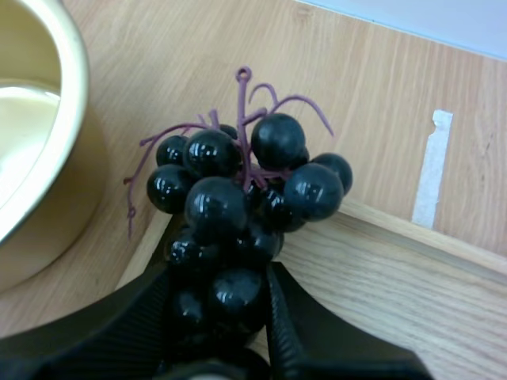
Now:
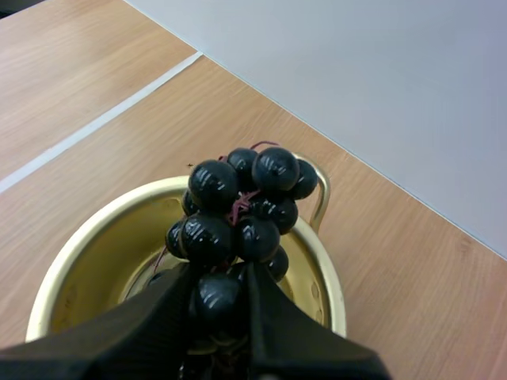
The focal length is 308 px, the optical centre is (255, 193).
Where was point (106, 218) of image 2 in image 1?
out of view
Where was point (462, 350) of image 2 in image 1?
[312, 111]
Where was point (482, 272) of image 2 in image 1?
[324, 34]
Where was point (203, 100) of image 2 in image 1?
out of view
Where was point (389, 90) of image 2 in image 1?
out of view
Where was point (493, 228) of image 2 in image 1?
out of view
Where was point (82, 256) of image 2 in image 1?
out of view
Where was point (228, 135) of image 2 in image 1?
out of view
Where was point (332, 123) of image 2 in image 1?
out of view
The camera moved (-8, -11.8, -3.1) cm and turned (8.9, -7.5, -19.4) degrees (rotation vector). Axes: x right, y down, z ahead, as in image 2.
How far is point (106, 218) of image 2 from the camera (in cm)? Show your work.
Same point in image 1: out of view, so can't triangulate
Depth by eye ≈ 18.2 cm
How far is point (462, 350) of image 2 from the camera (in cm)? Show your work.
Same point in image 1: (312, 111)
Lens distortion: small
Without the rotation = (312, 111) rotated by (-8.9, 7.5, 19.4) degrees = (369, 188)
Disparity in y = 188 - 350 = -162 px
Pixels from centre = 188 - 193 = -5 px
Depth = (focal length * move down - pixels from centre * move ahead) / disparity = (308 * (-11.8) - (-5) * (-3.1)) / (-162) = (-3634.4 - 15.5) / (-162) = -3649.9 / (-162) = 22.5 cm
